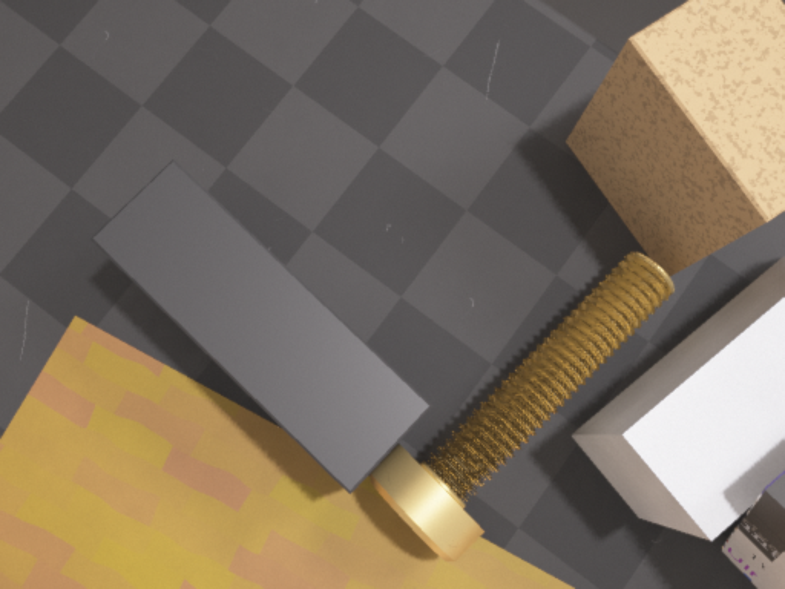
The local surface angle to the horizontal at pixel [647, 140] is 90 degrees.
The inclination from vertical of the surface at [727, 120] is 90 degrees.
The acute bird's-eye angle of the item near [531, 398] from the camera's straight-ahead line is 43 degrees.
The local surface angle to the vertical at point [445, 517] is 73 degrees.
